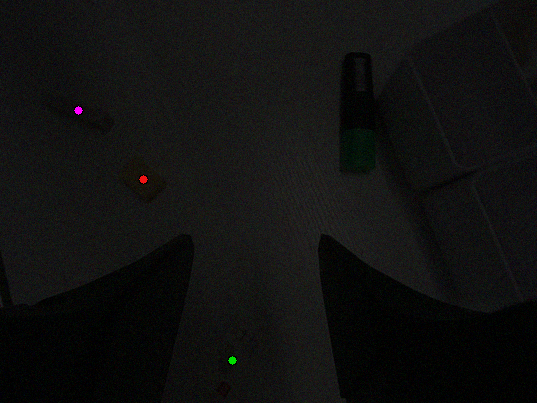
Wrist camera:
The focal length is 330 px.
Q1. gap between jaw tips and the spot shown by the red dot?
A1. 0.15 m

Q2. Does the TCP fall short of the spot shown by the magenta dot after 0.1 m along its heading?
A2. yes

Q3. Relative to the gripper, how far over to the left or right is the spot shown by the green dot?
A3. 0.02 m left

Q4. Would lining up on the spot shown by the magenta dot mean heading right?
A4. no

